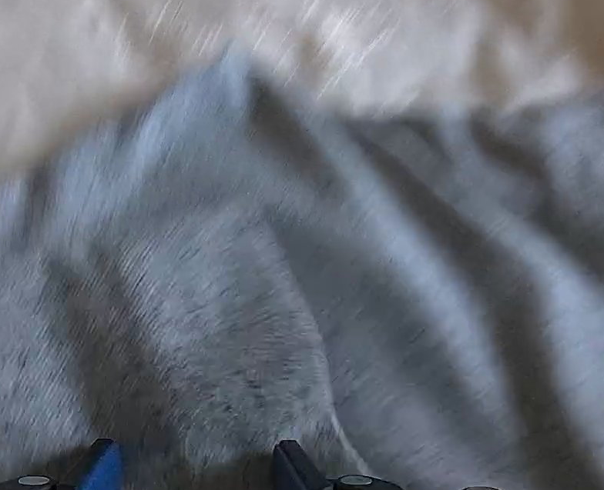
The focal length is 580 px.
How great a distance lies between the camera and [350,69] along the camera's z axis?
0.269m

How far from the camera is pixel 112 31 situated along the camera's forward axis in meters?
0.247

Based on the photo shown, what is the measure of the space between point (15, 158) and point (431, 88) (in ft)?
0.638

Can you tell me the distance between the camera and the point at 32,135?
204 millimetres

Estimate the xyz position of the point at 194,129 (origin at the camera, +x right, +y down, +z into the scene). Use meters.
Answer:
(-0.038, -0.043, 0.206)

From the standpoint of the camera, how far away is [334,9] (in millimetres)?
296

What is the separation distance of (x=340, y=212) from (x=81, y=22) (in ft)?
0.511

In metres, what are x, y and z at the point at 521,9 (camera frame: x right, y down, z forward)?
(0.147, -0.155, 0.335)

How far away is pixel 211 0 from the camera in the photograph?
27.7 centimetres

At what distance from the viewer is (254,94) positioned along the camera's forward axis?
221mm

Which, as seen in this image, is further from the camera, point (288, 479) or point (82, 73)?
point (82, 73)

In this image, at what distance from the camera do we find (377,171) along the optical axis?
0.213 metres

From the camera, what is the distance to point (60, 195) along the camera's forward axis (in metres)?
0.181

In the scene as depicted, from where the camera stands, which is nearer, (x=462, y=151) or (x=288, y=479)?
(x=288, y=479)

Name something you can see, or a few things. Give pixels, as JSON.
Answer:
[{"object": "pants", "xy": [280, 311]}]

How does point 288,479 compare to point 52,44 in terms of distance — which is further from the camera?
point 52,44

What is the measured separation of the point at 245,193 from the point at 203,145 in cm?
2.6

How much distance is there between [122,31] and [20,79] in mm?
55
